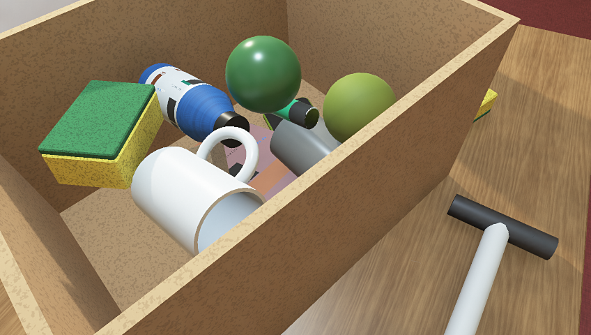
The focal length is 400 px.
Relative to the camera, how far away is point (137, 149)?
0.329 m

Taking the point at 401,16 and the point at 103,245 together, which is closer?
the point at 401,16

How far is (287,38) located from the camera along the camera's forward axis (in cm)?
58.5

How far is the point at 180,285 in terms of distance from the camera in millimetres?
202

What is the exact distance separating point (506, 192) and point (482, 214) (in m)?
0.072

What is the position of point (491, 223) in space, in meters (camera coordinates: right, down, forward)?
(0.216, 0.062, 0.437)

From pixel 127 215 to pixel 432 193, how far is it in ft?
1.227

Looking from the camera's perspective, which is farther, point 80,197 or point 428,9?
point 80,197

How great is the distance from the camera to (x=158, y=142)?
0.530m

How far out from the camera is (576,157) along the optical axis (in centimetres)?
51.6

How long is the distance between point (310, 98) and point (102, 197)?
0.315 m

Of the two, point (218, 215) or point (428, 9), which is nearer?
point (218, 215)

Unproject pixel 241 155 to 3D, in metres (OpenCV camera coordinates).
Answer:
(-0.064, -0.014, 0.468)

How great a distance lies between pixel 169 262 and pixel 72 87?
0.210 metres

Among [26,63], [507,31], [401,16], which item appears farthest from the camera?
[401,16]

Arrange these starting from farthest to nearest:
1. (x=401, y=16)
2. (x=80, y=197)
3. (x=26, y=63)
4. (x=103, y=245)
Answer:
(x=80, y=197), (x=103, y=245), (x=401, y=16), (x=26, y=63)

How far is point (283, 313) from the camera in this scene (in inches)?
14.01

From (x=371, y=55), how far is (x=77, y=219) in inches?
15.94

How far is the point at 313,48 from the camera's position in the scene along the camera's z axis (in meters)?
0.555

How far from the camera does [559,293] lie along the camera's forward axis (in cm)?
41.1

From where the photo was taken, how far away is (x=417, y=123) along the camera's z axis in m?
0.305

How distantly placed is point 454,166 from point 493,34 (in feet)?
0.741

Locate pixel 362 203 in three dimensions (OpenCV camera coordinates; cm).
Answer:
(5.5, 3.0, 32.7)
